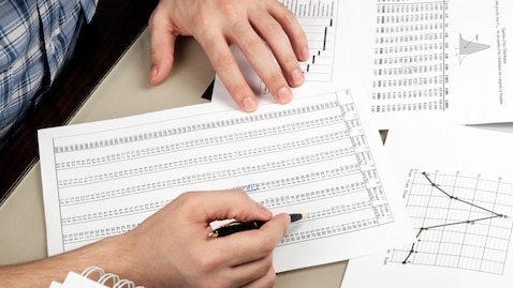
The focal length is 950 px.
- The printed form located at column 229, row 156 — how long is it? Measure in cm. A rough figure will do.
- 29 cm
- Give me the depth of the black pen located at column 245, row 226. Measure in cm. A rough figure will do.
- 72 cm
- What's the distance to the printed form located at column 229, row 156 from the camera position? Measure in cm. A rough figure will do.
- 79 cm
